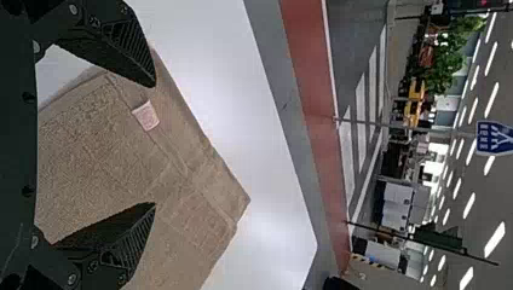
Operator: From this vantage point, how far off is the small white fabric label? Use feet.
Robot: 0.9 ft.
Operator: 0.03 ft of clearance, enough for the small white fabric label? Write 1 for yes and 0 for no.
Robot: 0
Operator: Distance of the blue sign from the lens? Use feet.
Robot: 8.2 ft.
Operator: Measure how far the blue sign at <494, 134> and the small white fabric label at <144, 112> are from each other. Use feet.
Robot: 10.8 ft.
